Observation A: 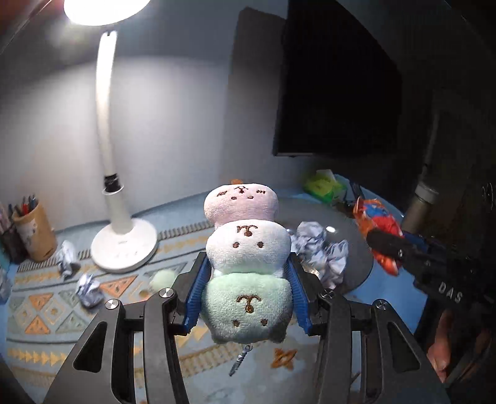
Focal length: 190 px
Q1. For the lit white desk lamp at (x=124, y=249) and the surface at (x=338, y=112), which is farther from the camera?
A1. the surface at (x=338, y=112)

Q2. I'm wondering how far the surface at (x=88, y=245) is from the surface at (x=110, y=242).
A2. about 7.3 centimeters

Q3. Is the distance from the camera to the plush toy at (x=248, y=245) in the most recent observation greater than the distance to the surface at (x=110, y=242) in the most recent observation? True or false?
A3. false

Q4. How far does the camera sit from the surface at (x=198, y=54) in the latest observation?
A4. about 31.7 centimeters

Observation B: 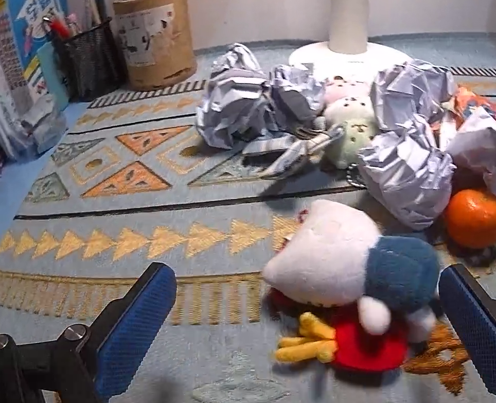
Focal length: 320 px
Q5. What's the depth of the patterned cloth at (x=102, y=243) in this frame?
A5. about 20.9 centimeters

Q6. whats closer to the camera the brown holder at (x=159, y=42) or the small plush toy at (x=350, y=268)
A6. the small plush toy

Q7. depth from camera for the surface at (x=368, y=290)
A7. about 12.7 centimeters

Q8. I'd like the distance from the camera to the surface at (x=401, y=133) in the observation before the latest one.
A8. about 79.1 centimeters

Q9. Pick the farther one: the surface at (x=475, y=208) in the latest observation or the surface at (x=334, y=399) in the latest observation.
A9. the surface at (x=475, y=208) in the latest observation

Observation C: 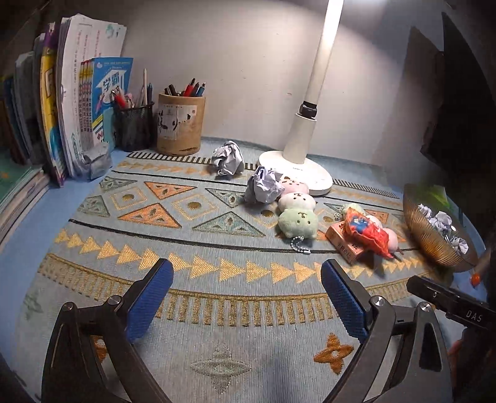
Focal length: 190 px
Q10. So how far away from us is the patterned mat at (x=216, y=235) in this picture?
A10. about 21.7 centimeters

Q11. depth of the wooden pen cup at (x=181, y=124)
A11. about 31.7 centimeters

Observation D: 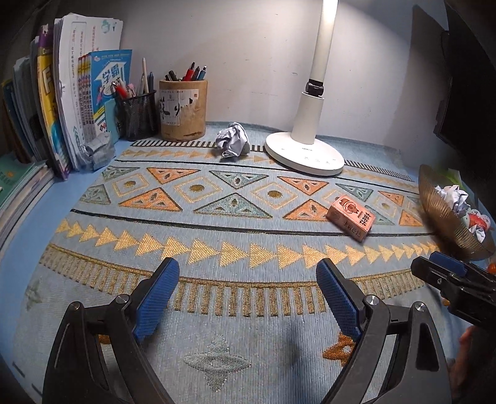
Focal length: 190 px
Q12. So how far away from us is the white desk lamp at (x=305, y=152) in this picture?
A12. about 32.3 centimeters

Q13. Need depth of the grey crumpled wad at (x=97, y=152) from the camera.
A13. about 23.6 centimeters

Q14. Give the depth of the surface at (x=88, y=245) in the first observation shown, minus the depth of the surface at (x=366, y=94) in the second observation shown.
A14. 7.1 centimeters

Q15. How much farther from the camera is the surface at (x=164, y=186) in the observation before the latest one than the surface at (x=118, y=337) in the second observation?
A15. 19.5 centimeters

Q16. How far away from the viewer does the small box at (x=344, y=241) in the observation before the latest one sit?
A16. about 21.8 centimeters

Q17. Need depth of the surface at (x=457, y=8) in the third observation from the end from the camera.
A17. about 34.6 centimeters

